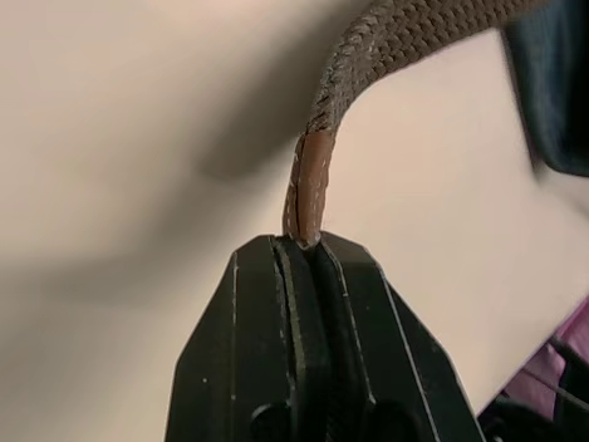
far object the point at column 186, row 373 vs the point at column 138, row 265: the point at column 138, row 265
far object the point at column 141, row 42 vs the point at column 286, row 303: the point at column 141, row 42
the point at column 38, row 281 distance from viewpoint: 0.099 metres
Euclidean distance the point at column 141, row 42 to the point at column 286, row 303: 0.061 metres
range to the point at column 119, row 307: 0.108 metres
